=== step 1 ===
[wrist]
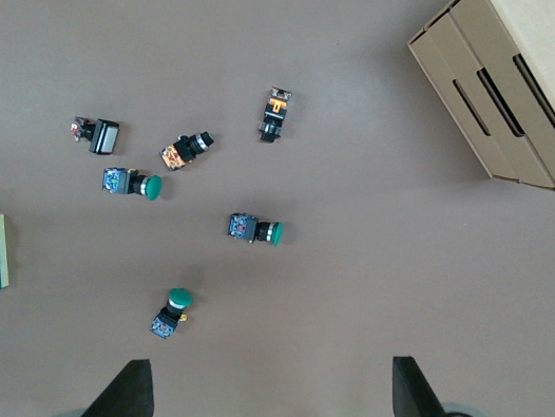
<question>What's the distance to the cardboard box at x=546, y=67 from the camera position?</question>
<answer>About 0.349 metres.</answer>
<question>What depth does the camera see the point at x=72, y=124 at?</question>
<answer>About 0.637 metres.</answer>
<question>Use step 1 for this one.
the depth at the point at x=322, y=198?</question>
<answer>About 0.634 metres.</answer>
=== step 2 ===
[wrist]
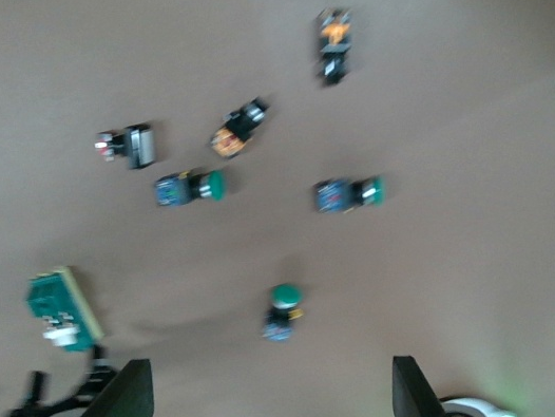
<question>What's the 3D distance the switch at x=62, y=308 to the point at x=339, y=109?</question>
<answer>About 0.444 metres.</answer>
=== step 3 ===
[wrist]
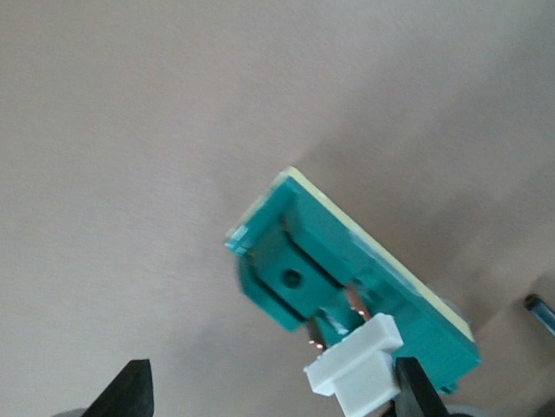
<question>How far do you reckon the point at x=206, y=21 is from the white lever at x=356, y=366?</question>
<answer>About 0.159 metres.</answer>
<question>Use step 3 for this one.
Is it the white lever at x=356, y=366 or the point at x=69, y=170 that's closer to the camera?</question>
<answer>The white lever at x=356, y=366.</answer>
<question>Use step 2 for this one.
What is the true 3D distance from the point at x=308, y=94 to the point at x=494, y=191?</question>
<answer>About 0.273 metres.</answer>
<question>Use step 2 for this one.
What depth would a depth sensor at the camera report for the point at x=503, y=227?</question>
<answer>About 0.533 metres.</answer>
